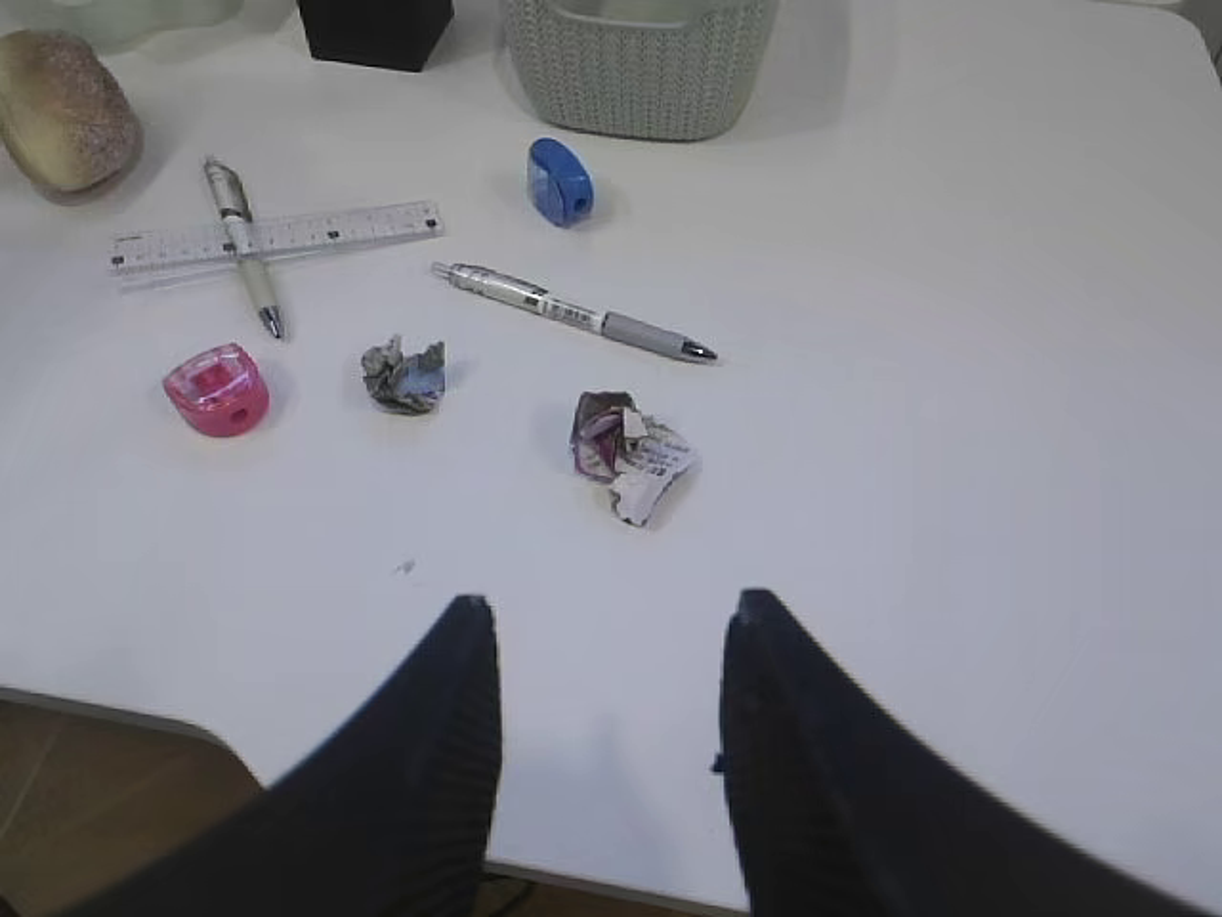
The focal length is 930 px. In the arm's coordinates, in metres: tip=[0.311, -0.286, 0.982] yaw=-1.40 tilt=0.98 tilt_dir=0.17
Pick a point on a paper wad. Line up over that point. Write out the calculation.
Paper wad: at (629, 449)
Where the gripper would land: (596, 853)
Offset right in the image ≈ 0.014 m
Offset up in the image ≈ 0.153 m
Image right, in the arm's axes = (cos(yaw), sin(yaw)) = (cos(-1.40), sin(-1.40)) = (0.170, -0.985)
Image up, in the arm's axes = (-sin(yaw), cos(yaw)) = (0.985, 0.170)
Move = offset right × image right + offset up × image up = 0.014 × (0.170, -0.985) + 0.153 × (0.985, 0.170) = (0.153, 0.012) m
Goal = tip + move = (0.311, -0.286) + (0.153, 0.012) = (0.464, -0.274) m
Distance to move = √(0.153² + 0.012²) = 0.153 m
Lined up already (within 0.02 m)? 0.153 ≥ 0.02, so no
